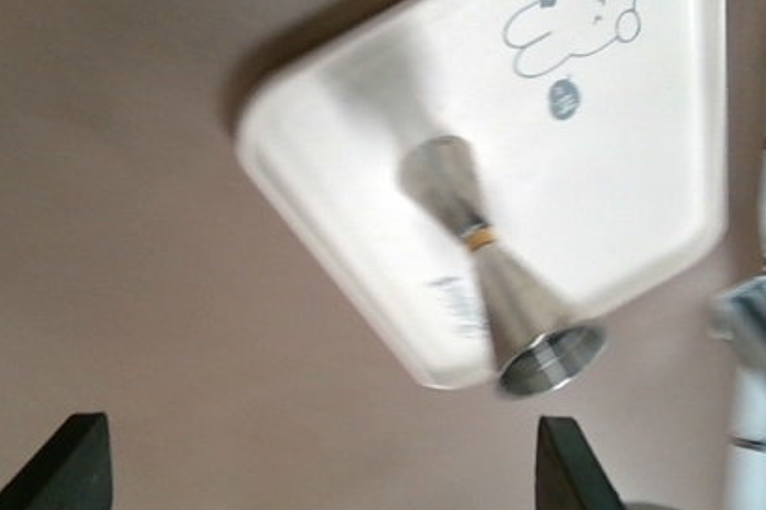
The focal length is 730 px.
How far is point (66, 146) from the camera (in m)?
0.28
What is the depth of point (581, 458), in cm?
13.0
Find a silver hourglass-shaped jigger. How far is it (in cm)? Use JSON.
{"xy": [542, 346], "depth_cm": 27.6}
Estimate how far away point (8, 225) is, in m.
0.30
